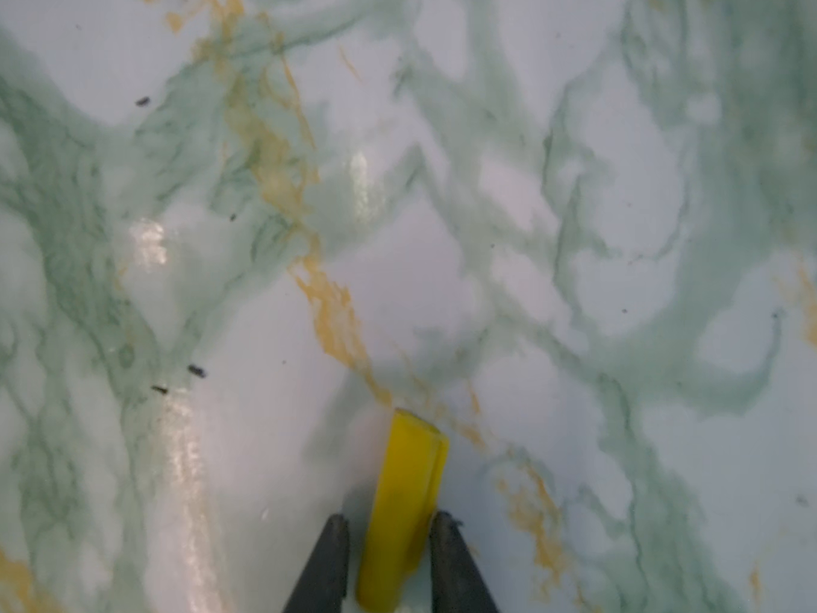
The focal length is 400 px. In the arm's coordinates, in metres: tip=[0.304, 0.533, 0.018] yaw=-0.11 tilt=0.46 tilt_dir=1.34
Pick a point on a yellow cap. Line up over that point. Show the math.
Yellow cap: pixel (409, 477)
Spot straight below the gripper: (379, 537)
Offset right in the picture ≈ 0.006 m
Offset up in the picture ≈ 0.015 m
Picture right, in the arm's axes = (cos(yaw), sin(yaw)) = (cos(-0.11), sin(-0.11)) = (0.994, -0.110)
Picture up, in the arm's axes = (-sin(yaw), cos(yaw)) = (0.110, 0.994)
Move = offset right × picture right + offset up × picture up = 0.006 × (0.994, -0.110) + 0.015 × (0.110, 0.994) = (0.008, 0.014) m
Target = tip + move = (0.304, 0.533) + (0.008, 0.014) = (0.312, 0.547) m
Length of the move = √(0.008² + 0.014²) = 0.016 m
Lined up to begin with (within 0.02 m)? 0.016 < 0.02, so yes
